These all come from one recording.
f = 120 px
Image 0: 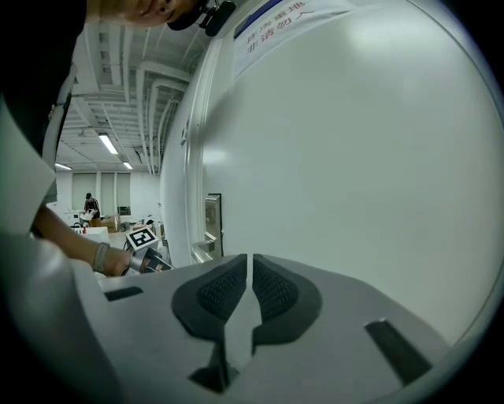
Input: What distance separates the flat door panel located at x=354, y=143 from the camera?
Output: Relative to the camera, the flat door panel located at x=354, y=143 sits at a depth of 3.3 inches.
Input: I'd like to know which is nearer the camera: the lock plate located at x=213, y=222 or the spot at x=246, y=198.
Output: Comparing the lock plate located at x=213, y=222 and the spot at x=246, y=198, the smaller distance from the camera belongs to the spot at x=246, y=198.
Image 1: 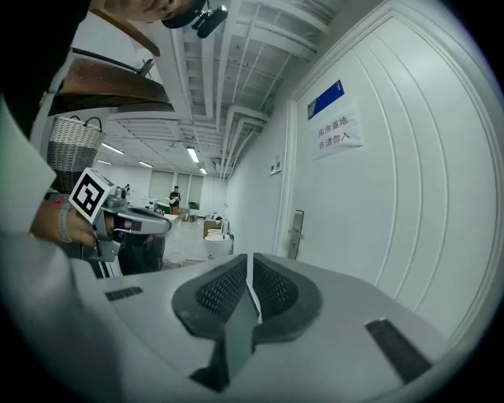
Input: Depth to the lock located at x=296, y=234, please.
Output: The lock located at x=296, y=234 sits 25.4 inches from the camera.
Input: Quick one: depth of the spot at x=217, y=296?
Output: The depth of the spot at x=217, y=296 is 2.6 inches.
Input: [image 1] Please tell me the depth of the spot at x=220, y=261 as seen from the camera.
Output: Along the camera's viewing axis, the spot at x=220, y=261 is 3.5 inches out.
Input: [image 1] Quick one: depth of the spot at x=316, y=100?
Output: Seen from the camera, the spot at x=316, y=100 lies at a depth of 22.7 inches.
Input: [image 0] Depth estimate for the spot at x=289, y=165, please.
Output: The spot at x=289, y=165 lies at roughly 5.4 inches from the camera.
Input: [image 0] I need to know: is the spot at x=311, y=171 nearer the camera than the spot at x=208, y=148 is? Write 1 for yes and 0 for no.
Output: 1
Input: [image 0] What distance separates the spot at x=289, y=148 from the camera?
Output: The estimated depth of the spot at x=289, y=148 from the camera is 5.4 inches.
